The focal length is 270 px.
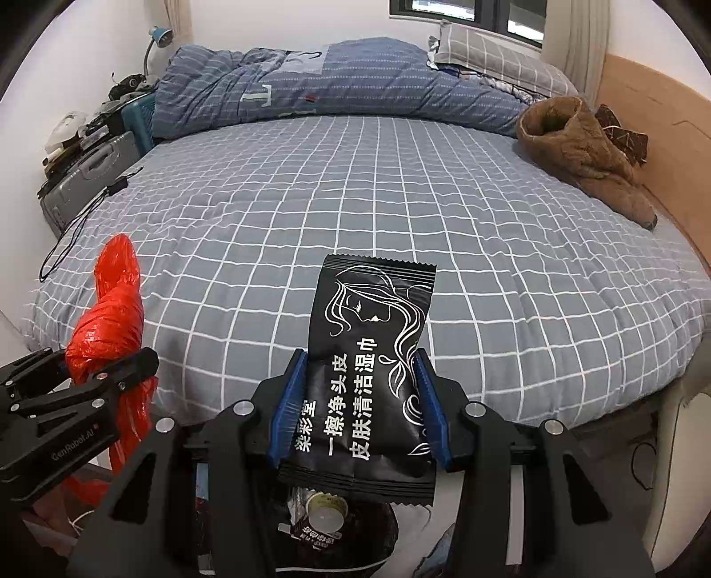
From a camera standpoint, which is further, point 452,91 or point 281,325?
point 452,91

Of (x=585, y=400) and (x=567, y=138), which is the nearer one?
(x=585, y=400)

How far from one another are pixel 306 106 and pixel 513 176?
706 millimetres

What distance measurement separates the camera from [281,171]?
0.49m

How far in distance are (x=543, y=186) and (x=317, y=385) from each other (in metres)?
0.65

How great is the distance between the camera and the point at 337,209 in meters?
0.39

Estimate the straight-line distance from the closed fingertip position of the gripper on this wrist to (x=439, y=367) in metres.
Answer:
0.12

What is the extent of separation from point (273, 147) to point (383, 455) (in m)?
0.72

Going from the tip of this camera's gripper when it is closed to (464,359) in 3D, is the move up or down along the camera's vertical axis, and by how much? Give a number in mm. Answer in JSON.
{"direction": "down", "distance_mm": 27}

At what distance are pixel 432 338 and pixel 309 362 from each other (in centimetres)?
16.2

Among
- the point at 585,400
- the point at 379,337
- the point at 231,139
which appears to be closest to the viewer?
the point at 379,337

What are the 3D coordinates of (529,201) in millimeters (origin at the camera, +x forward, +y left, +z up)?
(439, -323, 171)

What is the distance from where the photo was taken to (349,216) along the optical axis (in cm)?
38.0

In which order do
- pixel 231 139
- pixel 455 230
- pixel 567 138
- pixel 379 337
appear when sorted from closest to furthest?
pixel 379 337 < pixel 455 230 < pixel 567 138 < pixel 231 139

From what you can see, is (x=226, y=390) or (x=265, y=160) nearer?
(x=226, y=390)

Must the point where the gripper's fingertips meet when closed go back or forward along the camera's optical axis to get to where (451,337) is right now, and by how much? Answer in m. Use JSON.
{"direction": "forward", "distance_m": 0.117}

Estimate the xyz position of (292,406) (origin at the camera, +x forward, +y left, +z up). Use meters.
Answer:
(0.084, 0.023, -0.039)

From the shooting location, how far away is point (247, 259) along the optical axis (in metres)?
0.32

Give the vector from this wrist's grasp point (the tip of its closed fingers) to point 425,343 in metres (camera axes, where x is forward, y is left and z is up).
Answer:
(0.112, -0.057, -0.012)

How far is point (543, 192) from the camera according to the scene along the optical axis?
1.558ft

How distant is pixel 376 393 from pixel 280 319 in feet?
0.61

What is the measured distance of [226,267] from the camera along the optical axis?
1.021 ft

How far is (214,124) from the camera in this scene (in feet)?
2.63

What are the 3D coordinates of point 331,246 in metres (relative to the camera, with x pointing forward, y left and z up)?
(0.341, 0.039, 0.055)

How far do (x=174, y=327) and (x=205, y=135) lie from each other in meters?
0.90

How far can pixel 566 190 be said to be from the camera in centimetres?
49.5

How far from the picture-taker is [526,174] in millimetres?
542
